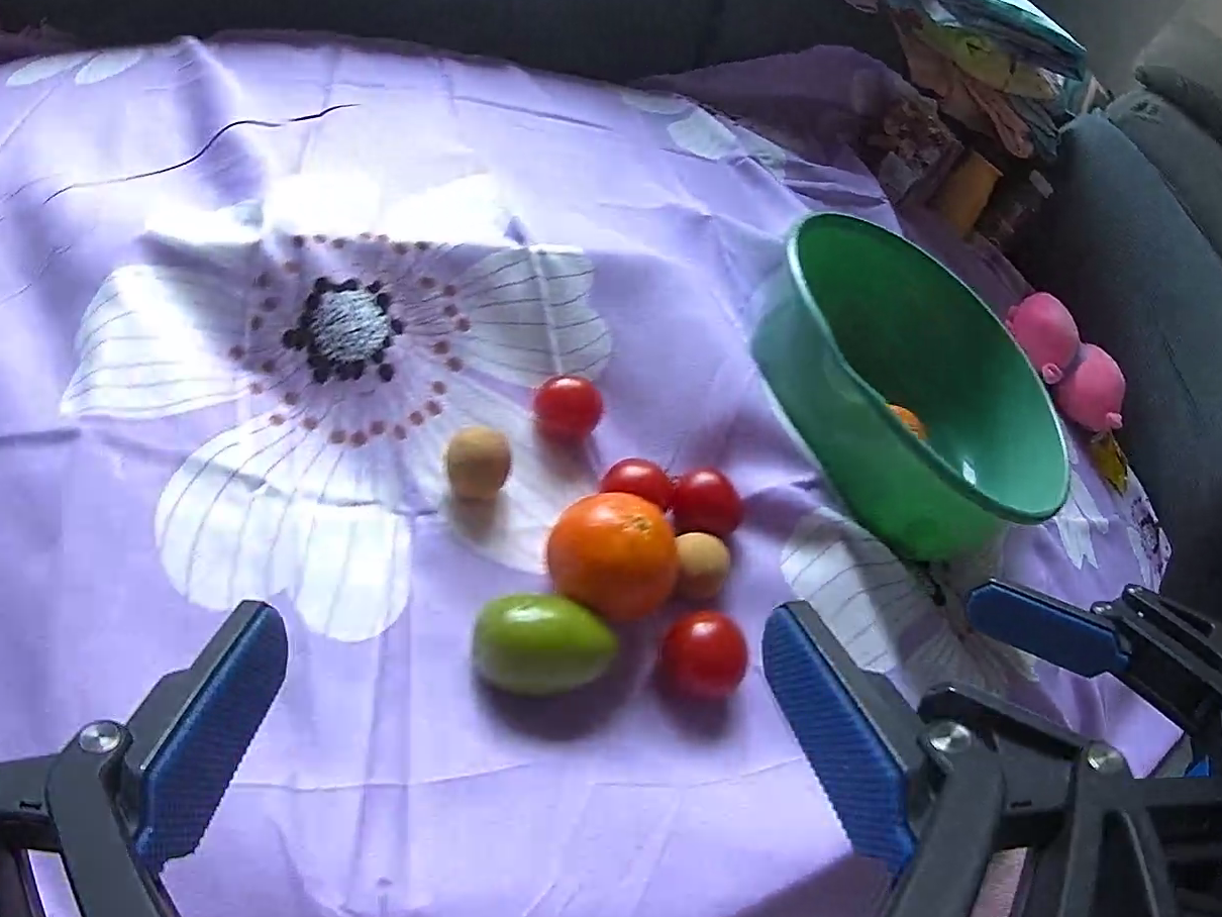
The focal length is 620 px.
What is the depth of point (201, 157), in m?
0.303
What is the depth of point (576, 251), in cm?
29.3
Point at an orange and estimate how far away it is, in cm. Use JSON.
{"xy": [611, 549], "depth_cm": 19.4}
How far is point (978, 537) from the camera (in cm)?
22.8
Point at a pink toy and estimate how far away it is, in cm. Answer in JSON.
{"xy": [1060, 358], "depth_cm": 47.3}
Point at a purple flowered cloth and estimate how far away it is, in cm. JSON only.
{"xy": [139, 343], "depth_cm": 19.8}
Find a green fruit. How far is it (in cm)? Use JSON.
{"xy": [538, 644], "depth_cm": 17.7}
